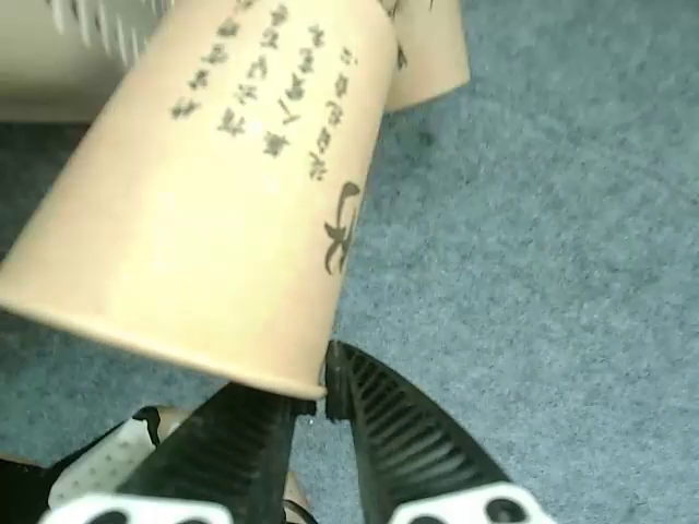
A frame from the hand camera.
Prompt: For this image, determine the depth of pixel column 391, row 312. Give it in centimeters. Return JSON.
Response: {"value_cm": 27.1}

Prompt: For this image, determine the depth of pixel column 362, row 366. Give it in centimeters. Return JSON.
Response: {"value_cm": 11.7}

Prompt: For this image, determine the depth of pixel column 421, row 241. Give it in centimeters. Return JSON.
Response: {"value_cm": 26.7}

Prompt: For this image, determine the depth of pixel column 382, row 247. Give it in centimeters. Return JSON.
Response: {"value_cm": 26.4}

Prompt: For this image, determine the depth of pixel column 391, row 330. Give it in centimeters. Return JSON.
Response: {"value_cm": 27.3}

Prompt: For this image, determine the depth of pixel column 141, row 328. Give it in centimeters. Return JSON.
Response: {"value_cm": 8.5}

